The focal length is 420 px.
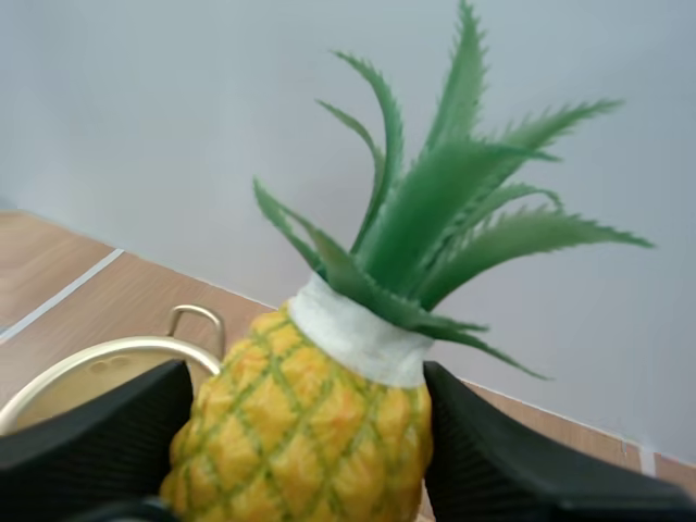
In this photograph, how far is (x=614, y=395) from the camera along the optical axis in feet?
1.183

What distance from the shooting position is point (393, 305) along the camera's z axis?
0.084 m

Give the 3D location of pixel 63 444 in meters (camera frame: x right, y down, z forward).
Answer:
(-0.046, 0.029, 0.068)

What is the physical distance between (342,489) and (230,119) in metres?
0.315

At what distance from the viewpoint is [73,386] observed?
31.1 cm

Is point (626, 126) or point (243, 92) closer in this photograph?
point (626, 126)

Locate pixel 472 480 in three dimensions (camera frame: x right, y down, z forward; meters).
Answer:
(0.022, 0.038, 0.074)

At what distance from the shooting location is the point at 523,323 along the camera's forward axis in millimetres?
350

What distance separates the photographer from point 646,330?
0.308 m

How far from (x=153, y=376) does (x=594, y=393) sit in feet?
1.268

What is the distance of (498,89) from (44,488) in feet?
0.860

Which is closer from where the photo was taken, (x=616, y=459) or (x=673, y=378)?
(x=673, y=378)

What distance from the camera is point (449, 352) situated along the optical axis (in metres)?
0.411

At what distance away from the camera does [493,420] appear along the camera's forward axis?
3.20 inches

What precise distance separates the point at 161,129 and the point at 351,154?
0.182 meters

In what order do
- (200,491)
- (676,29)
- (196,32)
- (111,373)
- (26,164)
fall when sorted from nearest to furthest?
(200,491) → (676,29) → (196,32) → (111,373) → (26,164)

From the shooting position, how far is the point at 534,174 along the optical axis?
267mm

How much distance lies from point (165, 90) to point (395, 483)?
0.355m

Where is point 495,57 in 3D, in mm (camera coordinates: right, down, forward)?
(81, -117, 234)

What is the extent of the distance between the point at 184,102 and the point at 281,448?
1.102 ft

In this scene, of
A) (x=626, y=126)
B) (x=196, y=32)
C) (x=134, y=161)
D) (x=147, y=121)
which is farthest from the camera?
(x=134, y=161)

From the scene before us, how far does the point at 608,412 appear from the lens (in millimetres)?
378

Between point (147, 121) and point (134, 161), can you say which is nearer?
point (147, 121)
